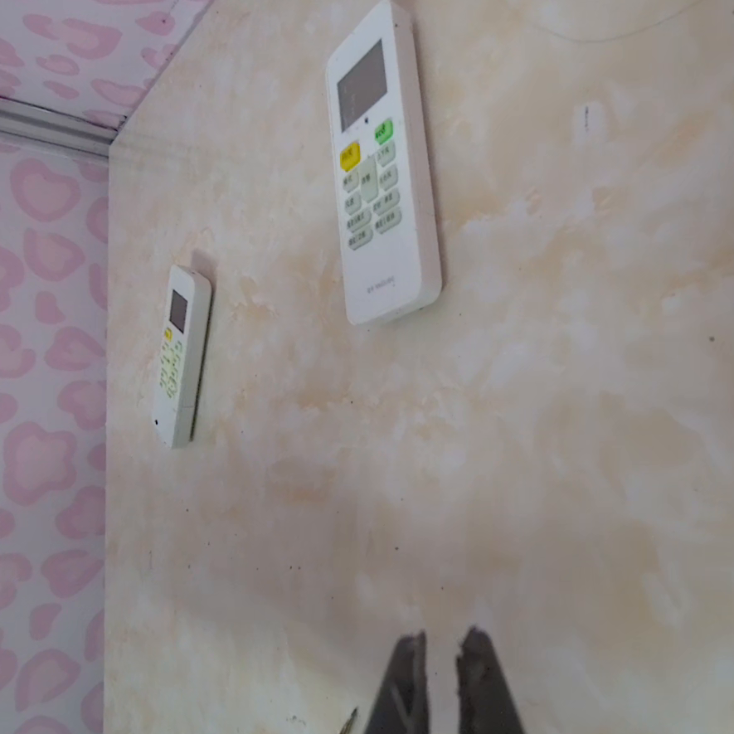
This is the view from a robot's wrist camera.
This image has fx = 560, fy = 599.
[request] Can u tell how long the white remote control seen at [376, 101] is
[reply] About 13.4cm.
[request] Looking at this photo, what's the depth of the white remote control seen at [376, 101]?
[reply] About 25.0cm.
